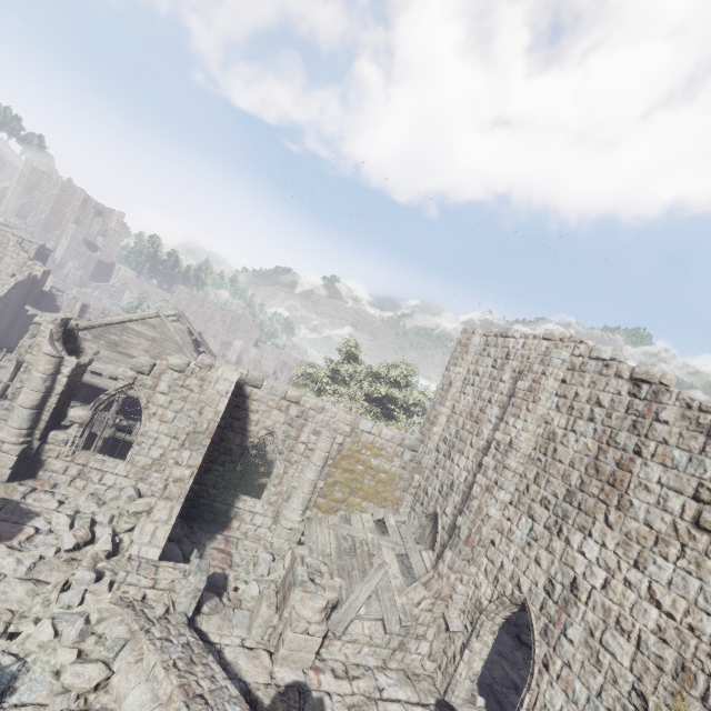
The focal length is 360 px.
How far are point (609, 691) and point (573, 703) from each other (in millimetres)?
953

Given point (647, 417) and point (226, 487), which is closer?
point (647, 417)

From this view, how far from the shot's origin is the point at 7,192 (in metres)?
77.6

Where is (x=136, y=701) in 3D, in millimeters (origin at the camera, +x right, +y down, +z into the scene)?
(-4217, 6651, 6832)

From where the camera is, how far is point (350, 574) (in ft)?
41.4

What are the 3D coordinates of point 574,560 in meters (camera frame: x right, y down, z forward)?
(5.63, 5.26, 9.12)

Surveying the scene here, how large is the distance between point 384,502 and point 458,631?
569cm

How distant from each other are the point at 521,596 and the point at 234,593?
27.9 feet

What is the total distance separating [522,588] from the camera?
32.9 ft

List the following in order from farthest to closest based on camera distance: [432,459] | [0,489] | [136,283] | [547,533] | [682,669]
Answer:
1. [136,283]
2. [432,459]
3. [0,489]
4. [547,533]
5. [682,669]

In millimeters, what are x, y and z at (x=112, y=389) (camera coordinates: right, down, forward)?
(-8631, 1205, 12641)

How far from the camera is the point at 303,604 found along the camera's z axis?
9.72 m

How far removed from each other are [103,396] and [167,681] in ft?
29.9

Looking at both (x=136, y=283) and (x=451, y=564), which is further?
(x=136, y=283)

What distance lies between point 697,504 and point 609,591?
109 inches

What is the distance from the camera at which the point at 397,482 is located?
16297 millimetres

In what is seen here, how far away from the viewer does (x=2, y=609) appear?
7.84 meters

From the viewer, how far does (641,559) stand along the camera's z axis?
7.93 meters

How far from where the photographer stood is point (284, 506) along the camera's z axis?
578 inches

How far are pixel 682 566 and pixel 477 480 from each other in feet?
19.2

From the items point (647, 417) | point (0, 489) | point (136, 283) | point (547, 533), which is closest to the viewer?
point (647, 417)

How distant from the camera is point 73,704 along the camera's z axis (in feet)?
22.2

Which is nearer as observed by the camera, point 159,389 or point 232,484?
point 159,389
